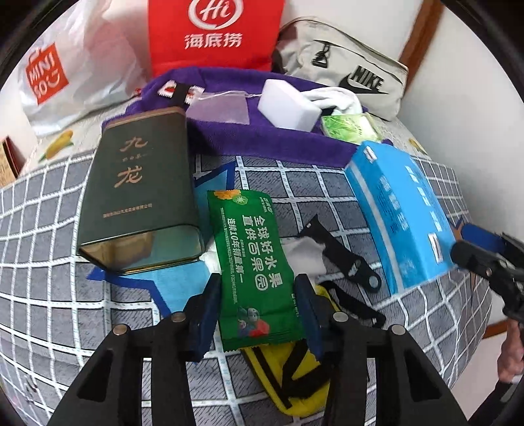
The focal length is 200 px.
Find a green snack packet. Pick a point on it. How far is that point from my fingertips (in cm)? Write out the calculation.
Where the fingertips would meet: at (258, 280), depth ≈ 13.1 cm
Green snack packet: at (259, 312), depth ≈ 10.5 cm
Ahead = object depth − fingertip depth = 10.5 − 13.1 = -2.6 cm
Right of the fingertips ≈ 0.1 cm
Down from the fingertips ≈ 1.3 cm
Distance = √(ahead² + right² + down²) = √((-2.6)² + 0.1² + 1.3²) = 2.9 cm
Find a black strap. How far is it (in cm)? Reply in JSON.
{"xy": [348, 302], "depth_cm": 12.4}
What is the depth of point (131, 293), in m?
0.125
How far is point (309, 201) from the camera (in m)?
0.192
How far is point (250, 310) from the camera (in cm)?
10.6
